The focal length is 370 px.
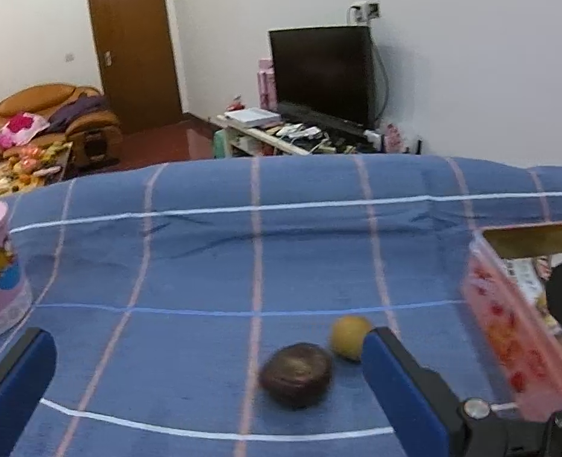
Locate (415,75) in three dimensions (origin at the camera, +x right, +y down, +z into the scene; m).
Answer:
(0.582, -0.614, 1.369)

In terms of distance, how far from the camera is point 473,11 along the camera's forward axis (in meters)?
1.013

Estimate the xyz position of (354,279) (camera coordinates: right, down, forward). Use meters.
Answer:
(0.054, 0.036, 0.266)

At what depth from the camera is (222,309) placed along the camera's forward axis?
246 millimetres

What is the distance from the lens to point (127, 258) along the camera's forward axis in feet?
0.932

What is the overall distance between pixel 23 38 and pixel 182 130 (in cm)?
215.1

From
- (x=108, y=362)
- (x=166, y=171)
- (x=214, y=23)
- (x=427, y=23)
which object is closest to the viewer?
(x=108, y=362)

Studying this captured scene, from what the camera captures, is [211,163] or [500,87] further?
[500,87]

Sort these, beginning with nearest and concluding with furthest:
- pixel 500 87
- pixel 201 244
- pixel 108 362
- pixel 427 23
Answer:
pixel 108 362, pixel 201 244, pixel 500 87, pixel 427 23

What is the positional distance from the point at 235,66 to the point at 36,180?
188.4cm

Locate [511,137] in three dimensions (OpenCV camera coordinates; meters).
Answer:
(0.818, -0.299, 1.075)

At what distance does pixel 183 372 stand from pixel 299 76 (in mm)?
1855

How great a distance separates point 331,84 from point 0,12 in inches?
145.48

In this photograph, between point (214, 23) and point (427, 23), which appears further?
point (214, 23)

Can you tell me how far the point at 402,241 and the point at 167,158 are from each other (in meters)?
3.109

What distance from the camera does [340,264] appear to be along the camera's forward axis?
0.900ft

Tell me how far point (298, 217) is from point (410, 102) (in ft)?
4.540

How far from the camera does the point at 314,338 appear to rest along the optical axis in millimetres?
223

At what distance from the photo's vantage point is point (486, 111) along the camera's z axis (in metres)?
1.132

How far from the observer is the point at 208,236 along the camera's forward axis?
0.943 ft

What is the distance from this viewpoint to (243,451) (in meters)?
0.154

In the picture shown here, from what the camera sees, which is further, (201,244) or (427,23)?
(427,23)

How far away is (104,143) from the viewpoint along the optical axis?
9.420 ft
